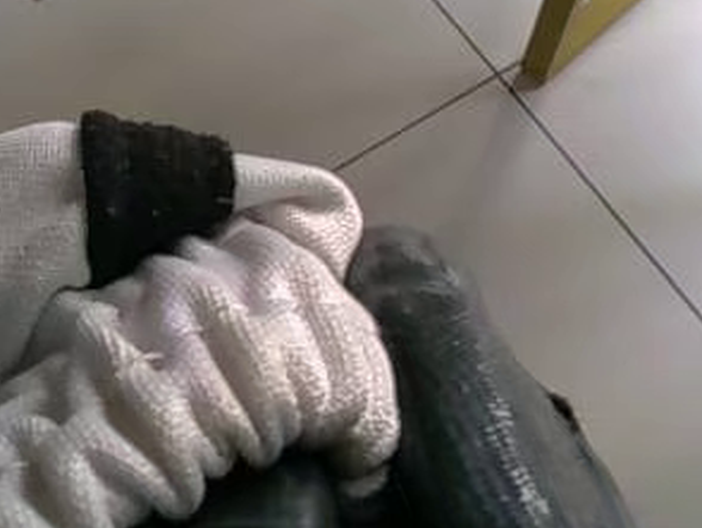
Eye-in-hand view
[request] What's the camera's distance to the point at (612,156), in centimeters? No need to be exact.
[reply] The point at (612,156) sits about 90 cm away.
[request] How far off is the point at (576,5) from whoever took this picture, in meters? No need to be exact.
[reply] Its depth is about 0.84 m.
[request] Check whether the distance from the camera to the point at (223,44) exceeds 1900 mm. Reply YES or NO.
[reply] NO
